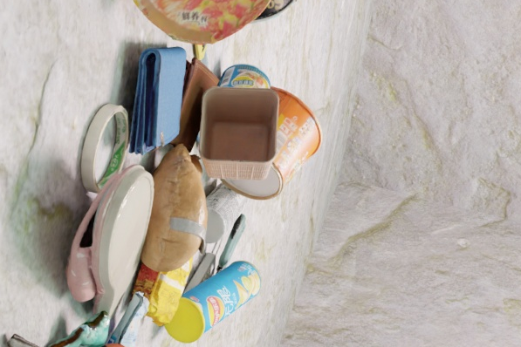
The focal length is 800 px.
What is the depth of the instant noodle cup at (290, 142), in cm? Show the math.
Edges: (299, 98), (246, 197)
Actual span ≈ 16.8 cm
Span in pixels = √((299 − 246)² + (197 − 98)²) = 112 px
Distance from the camera = focal length × actual span ÷ span in pixels = 800 × 16.8 ÷ 112 = 120.0 cm
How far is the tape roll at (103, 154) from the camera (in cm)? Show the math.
Edges: (111, 103), (95, 193)
Actual span ≈ 8.8 cm
Span in pixels = √((111 − 95)² + (193 − 103)²) = 91 px
Distance from the camera = focal length × actual span ÷ span in pixels = 800 × 8.8 ÷ 91 = 77.4 cm
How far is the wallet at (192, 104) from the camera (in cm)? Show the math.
Edges: (203, 63), (186, 148)
Actual span ≈ 10.5 cm
Span in pixels = √((203 − 186)² + (148 − 63)²) = 87 px
Distance from the camera = focal length × actual span ÷ span in pixels = 800 × 10.5 ÷ 87 = 96.6 cm
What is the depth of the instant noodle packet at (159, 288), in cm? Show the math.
Edges: (190, 259), (158, 325)
Actual span ≈ 9.7 cm
Span in pixels = √((190 − 158)² + (325 − 259)²) = 73 px
Distance from the camera = focal length × actual span ÷ span in pixels = 800 × 9.7 ÷ 73 = 106.3 cm
